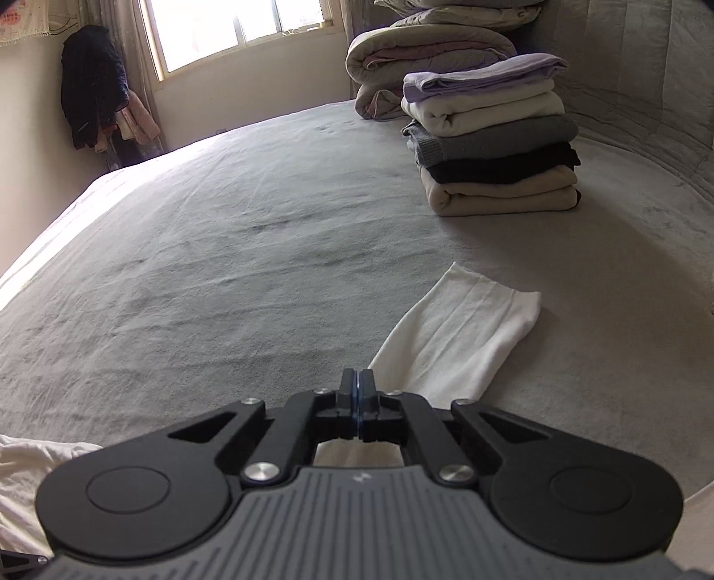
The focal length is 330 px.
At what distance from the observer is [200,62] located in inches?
72.18

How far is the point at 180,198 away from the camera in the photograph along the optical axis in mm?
647

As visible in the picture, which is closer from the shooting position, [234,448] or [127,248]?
[234,448]

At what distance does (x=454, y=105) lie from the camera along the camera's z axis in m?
0.304

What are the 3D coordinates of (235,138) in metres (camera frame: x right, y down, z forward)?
(-0.470, -0.601, 1.101)

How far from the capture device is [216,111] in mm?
2090

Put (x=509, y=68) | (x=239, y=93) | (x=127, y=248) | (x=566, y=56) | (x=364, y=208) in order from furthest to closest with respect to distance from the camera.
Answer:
(x=239, y=93)
(x=566, y=56)
(x=127, y=248)
(x=364, y=208)
(x=509, y=68)

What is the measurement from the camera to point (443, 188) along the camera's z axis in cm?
36.0

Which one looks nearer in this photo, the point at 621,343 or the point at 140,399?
the point at 621,343

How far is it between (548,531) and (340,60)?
8.581 ft

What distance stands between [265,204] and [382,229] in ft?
0.754

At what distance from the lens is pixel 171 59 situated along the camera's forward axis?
183.0 centimetres

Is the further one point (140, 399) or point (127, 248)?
point (127, 248)

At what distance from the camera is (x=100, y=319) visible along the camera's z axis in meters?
0.350

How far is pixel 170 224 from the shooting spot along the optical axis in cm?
53.8

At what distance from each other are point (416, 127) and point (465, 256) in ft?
0.599

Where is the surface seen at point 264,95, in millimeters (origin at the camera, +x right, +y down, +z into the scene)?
(-705, -1496, 2085)

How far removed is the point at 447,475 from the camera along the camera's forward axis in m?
0.054

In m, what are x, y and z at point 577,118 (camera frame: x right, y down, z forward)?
(0.533, -0.433, 0.595)

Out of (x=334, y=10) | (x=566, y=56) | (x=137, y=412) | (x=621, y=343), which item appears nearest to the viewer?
(x=621, y=343)

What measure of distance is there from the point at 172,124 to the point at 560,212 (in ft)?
9.029

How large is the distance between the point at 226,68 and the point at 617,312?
2.693 metres

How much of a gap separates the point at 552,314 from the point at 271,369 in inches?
9.05
